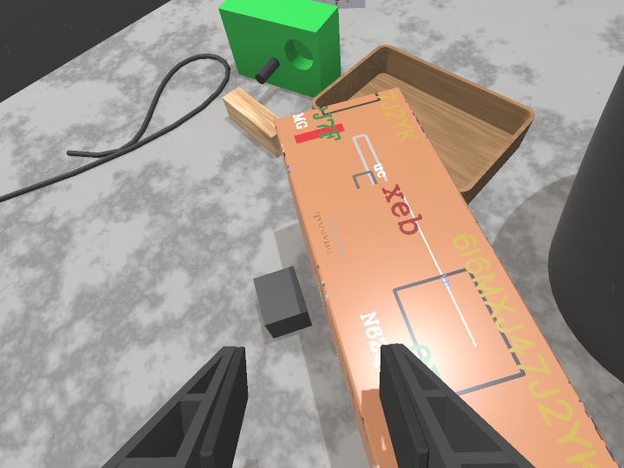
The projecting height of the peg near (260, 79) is 0.9 inches.
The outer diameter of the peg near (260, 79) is 0.4 inches.
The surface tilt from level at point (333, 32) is 90 deg.
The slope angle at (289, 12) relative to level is 0 deg.
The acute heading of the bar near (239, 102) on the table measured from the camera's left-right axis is 48 deg.
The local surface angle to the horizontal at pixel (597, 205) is 80 deg.
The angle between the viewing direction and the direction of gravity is 31 deg.
